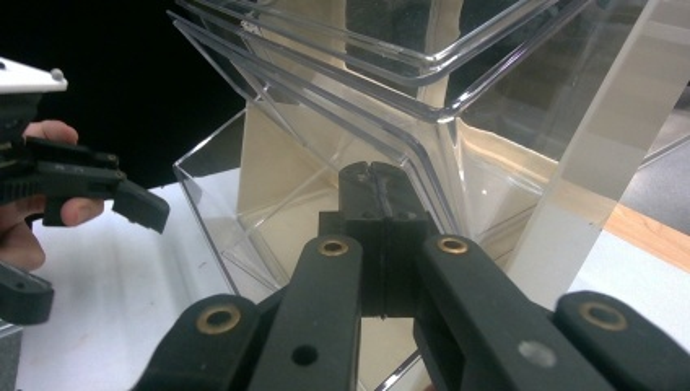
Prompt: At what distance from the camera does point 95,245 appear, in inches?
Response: Point 95,245 lies at roughly 13.4 inches from the camera.

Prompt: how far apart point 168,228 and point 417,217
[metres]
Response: Measured in 3D, the distance from point 168,228 to point 417,217 is 0.341 metres.

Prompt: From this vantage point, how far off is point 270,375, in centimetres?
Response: Measured from the camera, point 270,375 is 4.6 centimetres away.

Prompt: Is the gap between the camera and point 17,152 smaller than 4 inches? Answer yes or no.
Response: No.

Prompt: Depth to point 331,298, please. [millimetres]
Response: The distance from the camera to point 331,298 is 61 millimetres.

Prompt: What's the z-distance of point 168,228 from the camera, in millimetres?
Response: Point 168,228 is at a depth of 360 millimetres.

